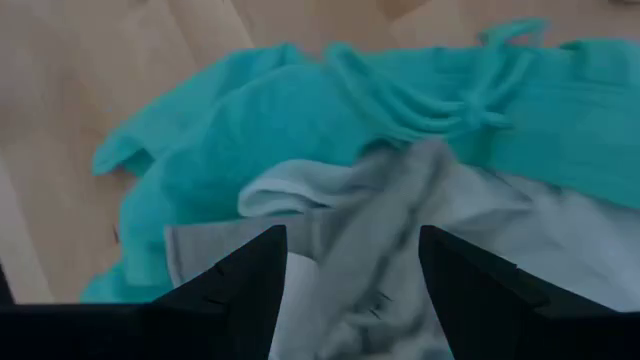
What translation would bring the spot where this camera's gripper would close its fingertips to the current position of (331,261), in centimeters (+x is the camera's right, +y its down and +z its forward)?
(-0.6, 1.8, 4.2)

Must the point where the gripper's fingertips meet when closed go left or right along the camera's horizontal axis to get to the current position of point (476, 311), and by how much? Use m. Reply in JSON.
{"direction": "right", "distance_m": 0.025}

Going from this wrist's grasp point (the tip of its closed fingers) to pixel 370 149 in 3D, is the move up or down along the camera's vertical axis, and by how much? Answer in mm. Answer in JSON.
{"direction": "up", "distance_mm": 35}

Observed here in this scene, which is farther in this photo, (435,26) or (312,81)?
(435,26)

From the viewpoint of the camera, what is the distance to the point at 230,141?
0.543 ft

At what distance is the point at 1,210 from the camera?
10.12 inches

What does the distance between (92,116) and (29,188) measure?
0.078m

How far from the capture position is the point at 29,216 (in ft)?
0.831

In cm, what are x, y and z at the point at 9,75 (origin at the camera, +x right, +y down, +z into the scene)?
(-25.3, -8.7, 26.1)

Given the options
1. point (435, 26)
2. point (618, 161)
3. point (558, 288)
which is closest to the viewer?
point (558, 288)

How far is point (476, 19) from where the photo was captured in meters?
0.212

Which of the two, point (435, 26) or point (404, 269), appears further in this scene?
point (435, 26)

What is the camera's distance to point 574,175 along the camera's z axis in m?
0.144

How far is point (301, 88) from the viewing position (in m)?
0.173

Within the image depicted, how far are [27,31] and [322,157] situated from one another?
0.910ft

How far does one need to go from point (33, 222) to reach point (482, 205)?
0.320 meters

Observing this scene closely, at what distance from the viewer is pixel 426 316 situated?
0.479ft

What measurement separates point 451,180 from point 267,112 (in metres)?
0.098

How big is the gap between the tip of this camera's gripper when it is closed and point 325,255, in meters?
0.050

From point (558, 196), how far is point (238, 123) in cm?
15.6

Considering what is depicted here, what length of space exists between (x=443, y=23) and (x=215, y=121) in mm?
163

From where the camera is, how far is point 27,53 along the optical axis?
259 millimetres

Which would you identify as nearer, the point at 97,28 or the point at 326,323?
the point at 326,323

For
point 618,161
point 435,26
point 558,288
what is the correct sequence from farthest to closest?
1. point 435,26
2. point 618,161
3. point 558,288

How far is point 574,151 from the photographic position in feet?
0.476

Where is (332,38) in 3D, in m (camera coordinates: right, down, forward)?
(0.007, -0.100, 0.225)

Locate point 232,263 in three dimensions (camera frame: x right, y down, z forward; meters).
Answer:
(-0.020, 0.019, 0.074)
